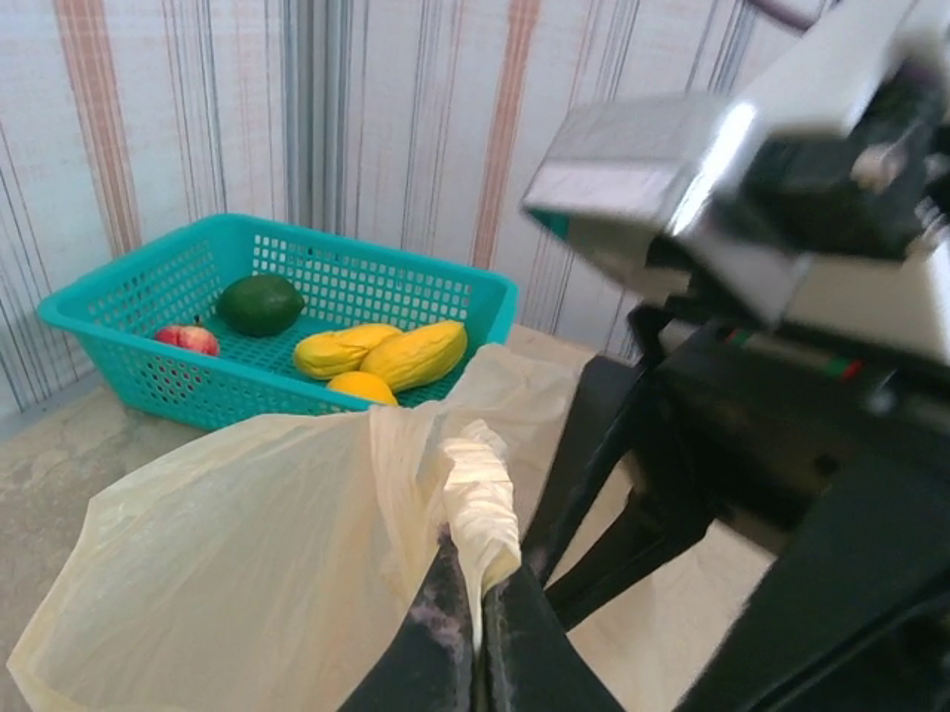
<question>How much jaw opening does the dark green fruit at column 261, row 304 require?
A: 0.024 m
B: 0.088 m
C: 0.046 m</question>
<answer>B</answer>
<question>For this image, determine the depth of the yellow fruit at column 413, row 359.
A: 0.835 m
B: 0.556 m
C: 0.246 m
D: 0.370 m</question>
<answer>B</answer>
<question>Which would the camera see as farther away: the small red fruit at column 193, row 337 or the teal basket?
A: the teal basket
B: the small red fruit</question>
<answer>A</answer>
